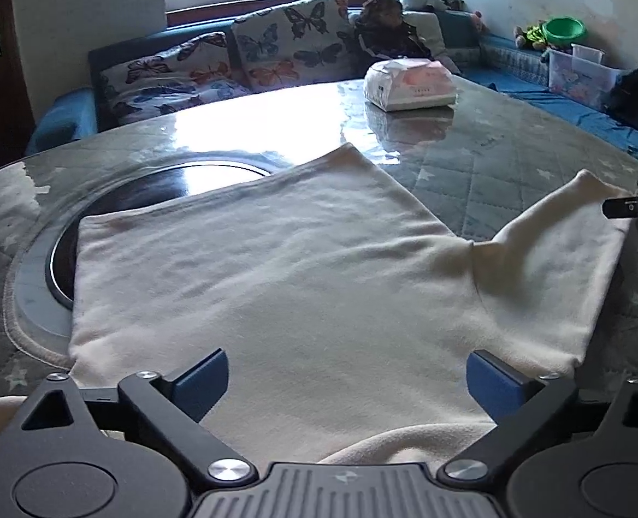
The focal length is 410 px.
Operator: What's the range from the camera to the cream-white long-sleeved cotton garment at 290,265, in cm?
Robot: 28.5 centimeters.
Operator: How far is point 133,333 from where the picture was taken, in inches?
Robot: 9.4 inches.
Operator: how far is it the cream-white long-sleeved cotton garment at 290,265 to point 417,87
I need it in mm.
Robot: 398 millimeters.
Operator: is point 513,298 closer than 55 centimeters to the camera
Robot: Yes.
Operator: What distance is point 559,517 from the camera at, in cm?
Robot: 4.2 centimeters.
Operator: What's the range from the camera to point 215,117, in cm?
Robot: 57.1 centimeters.
